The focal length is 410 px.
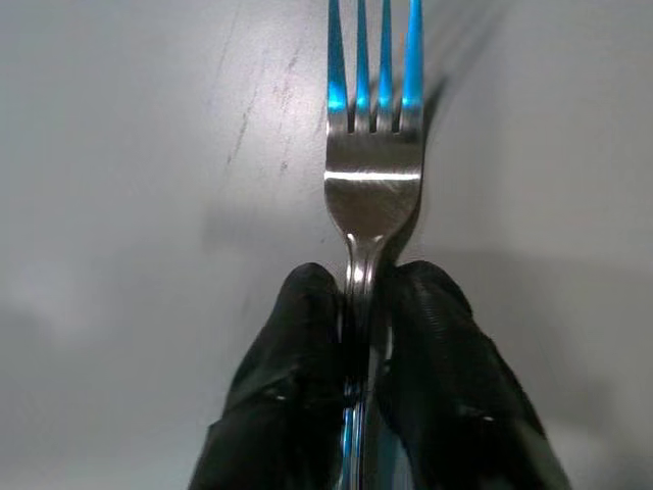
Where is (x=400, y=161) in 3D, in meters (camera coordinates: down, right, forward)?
(-0.020, 0.018, 0.103)

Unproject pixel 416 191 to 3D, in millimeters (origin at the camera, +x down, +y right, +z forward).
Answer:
(-12, 22, 102)

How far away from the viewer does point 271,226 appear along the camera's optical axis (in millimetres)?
116

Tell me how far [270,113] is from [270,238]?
37 millimetres

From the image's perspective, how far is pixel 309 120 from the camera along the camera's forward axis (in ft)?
0.380

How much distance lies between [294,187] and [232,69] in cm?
4.0

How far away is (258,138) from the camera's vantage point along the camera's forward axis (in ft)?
0.392

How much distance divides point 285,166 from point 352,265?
38 mm

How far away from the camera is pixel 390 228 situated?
10.1 cm

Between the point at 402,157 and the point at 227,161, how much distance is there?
51 millimetres

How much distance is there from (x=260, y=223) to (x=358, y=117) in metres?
0.040

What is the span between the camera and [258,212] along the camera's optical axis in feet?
0.384

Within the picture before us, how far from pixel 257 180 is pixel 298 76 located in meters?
0.032

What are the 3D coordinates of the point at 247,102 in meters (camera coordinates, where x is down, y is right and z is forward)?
(-0.041, -0.023, 0.120)

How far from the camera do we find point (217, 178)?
119mm

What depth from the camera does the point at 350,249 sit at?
0.100m

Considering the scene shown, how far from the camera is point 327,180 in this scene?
4.06 inches

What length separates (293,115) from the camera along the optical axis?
118 millimetres
